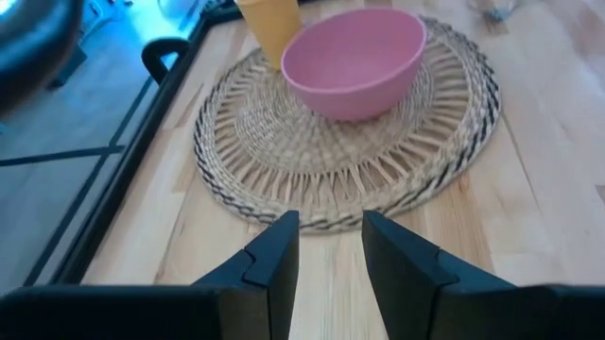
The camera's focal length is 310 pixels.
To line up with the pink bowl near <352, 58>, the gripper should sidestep right.
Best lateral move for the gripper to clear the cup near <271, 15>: right.
